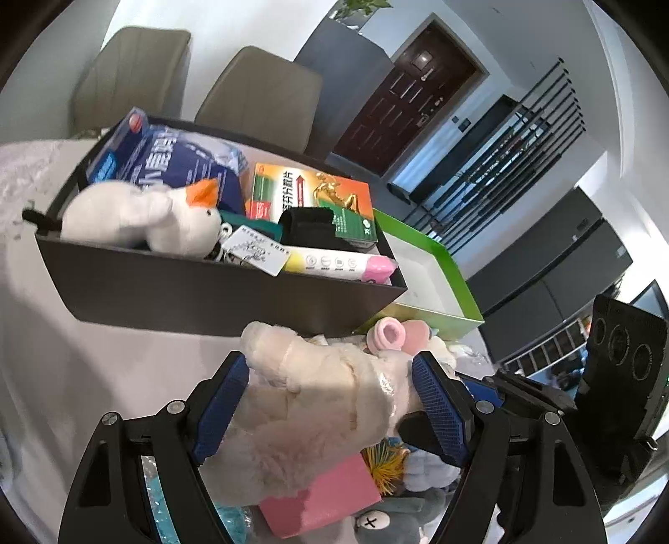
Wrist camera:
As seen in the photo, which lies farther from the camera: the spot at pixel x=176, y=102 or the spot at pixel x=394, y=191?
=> spot at pixel x=394, y=191
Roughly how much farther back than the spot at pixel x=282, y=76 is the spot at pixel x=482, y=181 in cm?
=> 110.9
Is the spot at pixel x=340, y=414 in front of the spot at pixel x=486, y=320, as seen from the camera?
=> Yes.
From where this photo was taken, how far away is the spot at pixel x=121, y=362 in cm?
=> 16.4
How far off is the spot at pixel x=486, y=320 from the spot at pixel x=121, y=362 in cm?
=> 264.0
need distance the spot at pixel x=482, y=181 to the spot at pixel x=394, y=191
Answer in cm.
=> 134.4
